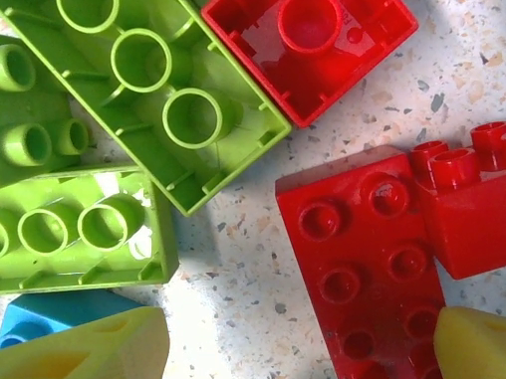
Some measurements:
Input: Move the end effector until it points at the red brick at (360, 286) — how far in each direction, sideways and vertical?
Output: 0.5 inches right; 0.3 inches up
Input: Tell me the distance between the camera and the red brick at (360, 286).
Output: About 3.7 inches
